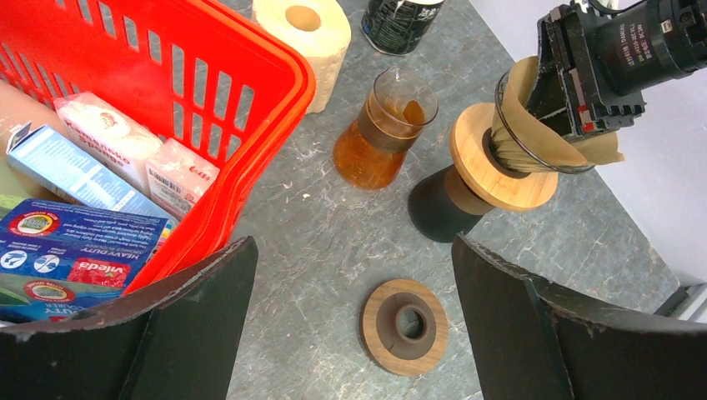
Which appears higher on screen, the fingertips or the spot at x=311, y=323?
In the picture, the fingertips appear higher than the spot at x=311, y=323.

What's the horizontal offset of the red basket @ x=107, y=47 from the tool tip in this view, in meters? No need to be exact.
Roughly 0.16 meters to the left.

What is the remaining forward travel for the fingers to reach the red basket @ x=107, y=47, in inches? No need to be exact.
6 inches in the pointing direction.

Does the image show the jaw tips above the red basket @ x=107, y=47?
No.

